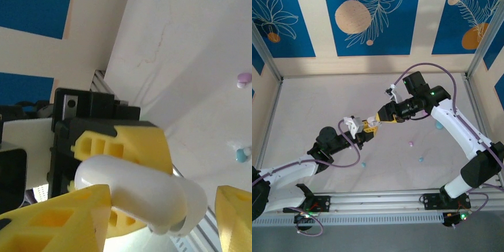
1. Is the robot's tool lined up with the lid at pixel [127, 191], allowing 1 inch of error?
Yep.
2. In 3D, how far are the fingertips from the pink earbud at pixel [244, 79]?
11.7 inches.
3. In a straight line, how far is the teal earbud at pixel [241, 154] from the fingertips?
11.2 inches.
